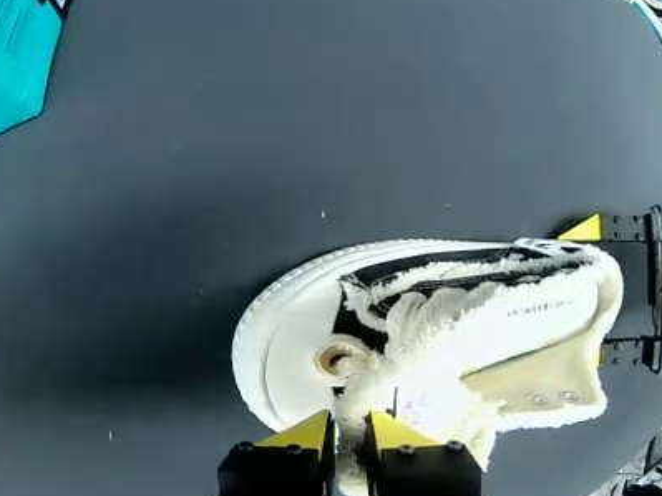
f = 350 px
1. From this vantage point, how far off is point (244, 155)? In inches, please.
Roughly 7.7 in
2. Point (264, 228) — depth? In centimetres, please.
Roughly 19.6 cm
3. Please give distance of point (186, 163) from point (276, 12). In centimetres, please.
Roughly 12.5 cm
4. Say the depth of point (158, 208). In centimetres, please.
Roughly 18.6 cm
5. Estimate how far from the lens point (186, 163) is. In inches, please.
Roughly 7.5 in
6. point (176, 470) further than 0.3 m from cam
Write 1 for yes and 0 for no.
0
